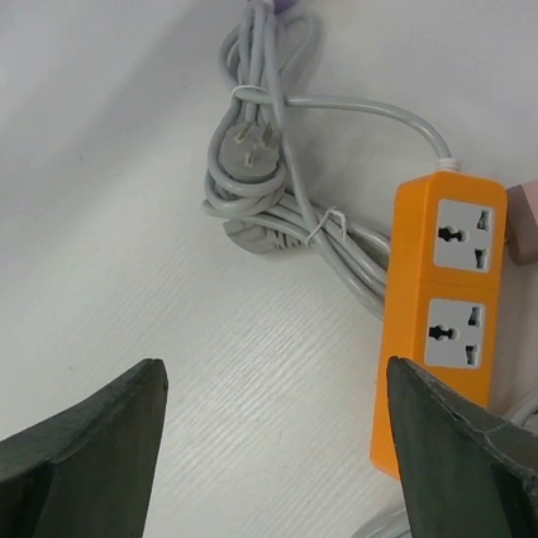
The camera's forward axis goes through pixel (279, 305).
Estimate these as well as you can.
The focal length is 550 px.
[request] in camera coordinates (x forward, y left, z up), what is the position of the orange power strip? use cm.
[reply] (27.3, -8.4, 3.4)
